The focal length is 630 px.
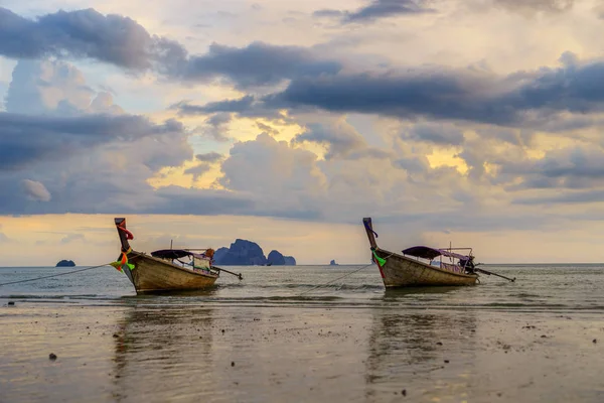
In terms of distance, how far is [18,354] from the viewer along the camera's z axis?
17.0m

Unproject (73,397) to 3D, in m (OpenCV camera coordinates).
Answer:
(-4.33, 3.72, 11.92)

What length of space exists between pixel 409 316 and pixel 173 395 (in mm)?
17701

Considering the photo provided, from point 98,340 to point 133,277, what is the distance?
29.2 m

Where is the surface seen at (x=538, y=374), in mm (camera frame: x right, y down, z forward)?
(5231, 3826, 13898)

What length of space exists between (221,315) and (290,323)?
5.43 metres

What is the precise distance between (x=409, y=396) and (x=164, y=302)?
29.6 m

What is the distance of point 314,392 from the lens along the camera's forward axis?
39.8ft

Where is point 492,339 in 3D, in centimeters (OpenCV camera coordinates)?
(604, 435, 1984)

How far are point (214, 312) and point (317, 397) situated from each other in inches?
790

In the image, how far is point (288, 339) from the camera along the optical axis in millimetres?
19953

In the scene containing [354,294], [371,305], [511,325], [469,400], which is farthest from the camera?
[354,294]

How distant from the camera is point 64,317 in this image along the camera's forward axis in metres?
28.6

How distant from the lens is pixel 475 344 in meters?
18.5

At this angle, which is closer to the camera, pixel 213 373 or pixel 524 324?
pixel 213 373

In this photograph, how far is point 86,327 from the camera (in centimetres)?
2367

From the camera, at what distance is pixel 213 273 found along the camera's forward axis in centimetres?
6191

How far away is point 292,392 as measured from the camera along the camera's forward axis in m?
12.2

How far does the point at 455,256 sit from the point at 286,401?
2032 inches

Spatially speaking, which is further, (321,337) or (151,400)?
(321,337)

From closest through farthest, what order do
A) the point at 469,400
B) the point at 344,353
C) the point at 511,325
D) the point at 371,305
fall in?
the point at 469,400 < the point at 344,353 < the point at 511,325 < the point at 371,305

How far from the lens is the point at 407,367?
48.2 ft

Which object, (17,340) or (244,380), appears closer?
(244,380)
